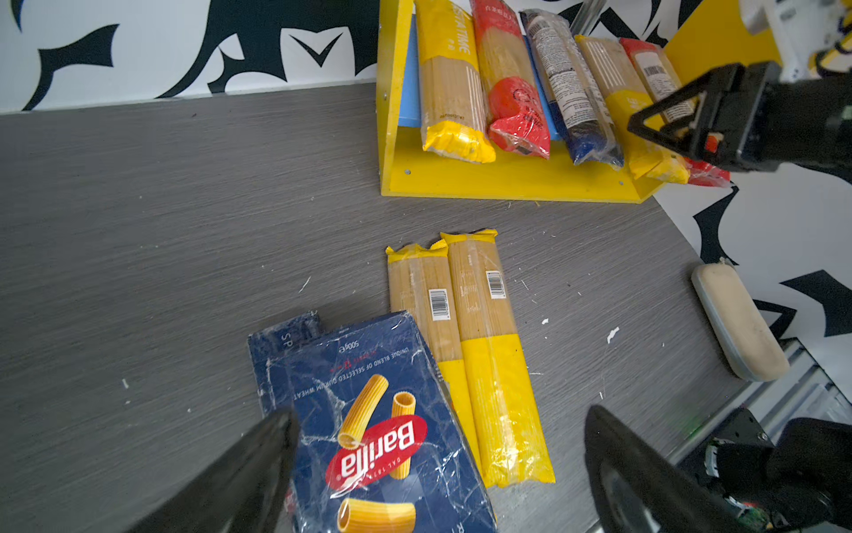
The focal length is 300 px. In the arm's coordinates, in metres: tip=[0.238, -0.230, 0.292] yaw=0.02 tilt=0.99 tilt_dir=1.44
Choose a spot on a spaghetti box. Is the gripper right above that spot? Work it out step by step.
Spaghetti box: at (285, 332)
Spot straight below the gripper: (384, 431)
Error right in the picture ≈ -0.110 m
Error up in the picture ≈ 0.089 m
Picture right, in the arm's axes = (cos(yaw), sin(yaw)) = (cos(0.02), sin(0.02)) = (1.000, 0.020)
Picture up, in the arm's axes = (-sin(yaw), cos(yaw)) = (-0.020, 1.000)
Move = error right × picture right + error up × picture up = -0.110 × (1.000, 0.020) + 0.089 × (-0.020, 1.000) = (-0.112, 0.087) m
Target = tip + move = (0.238, -0.230) + (-0.112, 0.087) = (0.126, -0.143) m
Length of the move = √((-0.112)² + 0.087²) = 0.142 m
Lined up (within 0.02 m)? 0.142 ≥ 0.02, so no
